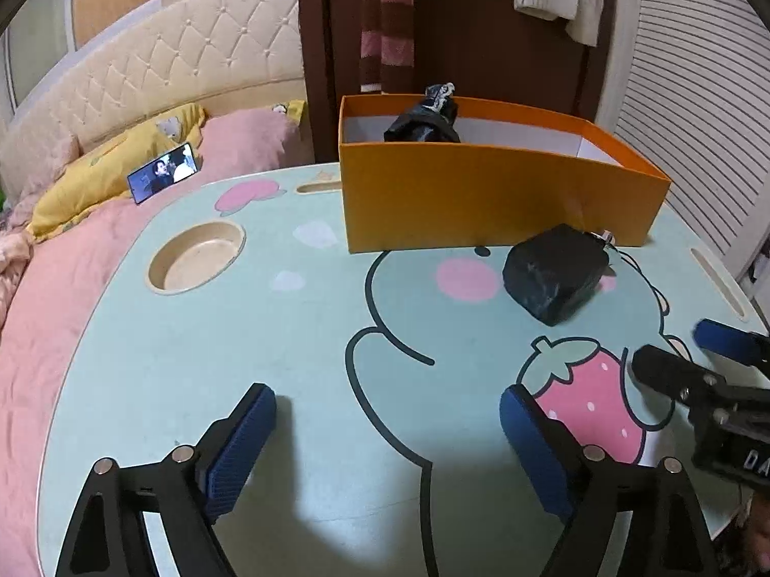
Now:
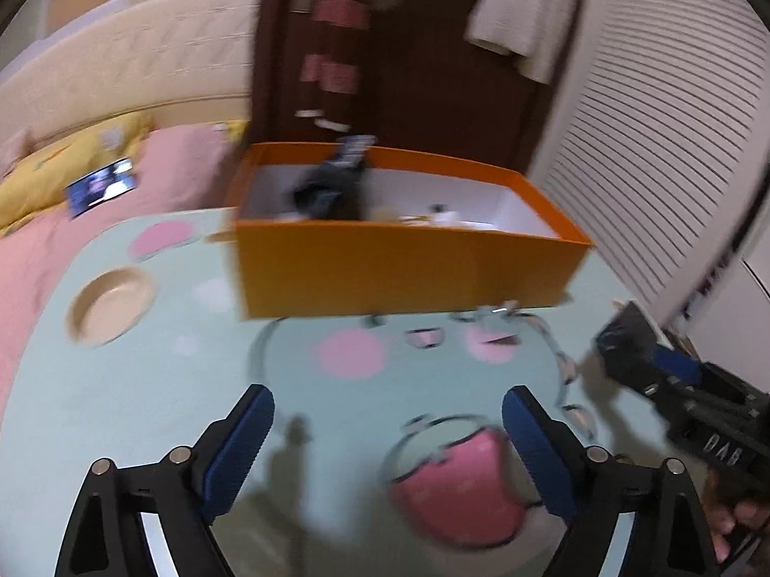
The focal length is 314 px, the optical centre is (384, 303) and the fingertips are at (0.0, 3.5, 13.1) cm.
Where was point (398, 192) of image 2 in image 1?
[483, 139]
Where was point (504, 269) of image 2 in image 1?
[600, 200]
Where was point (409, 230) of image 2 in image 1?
[509, 152]
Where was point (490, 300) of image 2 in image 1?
[589, 229]
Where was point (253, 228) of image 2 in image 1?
[360, 148]
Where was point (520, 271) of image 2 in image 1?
[614, 204]
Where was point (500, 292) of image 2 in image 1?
[596, 225]
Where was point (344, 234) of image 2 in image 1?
[450, 155]
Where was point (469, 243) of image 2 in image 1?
[569, 169]
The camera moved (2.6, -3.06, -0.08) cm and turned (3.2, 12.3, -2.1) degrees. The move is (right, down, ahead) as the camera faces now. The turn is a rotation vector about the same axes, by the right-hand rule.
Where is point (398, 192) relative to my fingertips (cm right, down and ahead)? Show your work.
Same point in image 1: (483, 139)
Lens distortion: too large to triangulate
Estimated depth ~ 27.4 cm
Right of the camera ~ 1.3 cm
Down from the camera ~ -10.1 cm
From the fingertips = (right, down, depth) - fingertips = (1.3, -10.1, 27.4) - (0.0, 3.5, 13.1) = (1.3, -13.6, 14.3) cm
If I closed now, would that point be between the fingertips? no
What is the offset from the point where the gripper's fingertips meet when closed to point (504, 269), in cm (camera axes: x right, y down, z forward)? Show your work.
Same point in image 1: (600, 200)
Lens distortion: too large to triangulate
Estimated depth ~ 19.0 cm
Right of the camera ~ 7.7 cm
Down from the camera ~ -2.2 cm
From the fingertips = (right, down, depth) - fingertips = (7.7, -2.2, 19.0) - (0.0, 3.5, 13.1) = (7.7, -5.7, 5.9) cm
If I closed now, would that point be between the fingertips? no
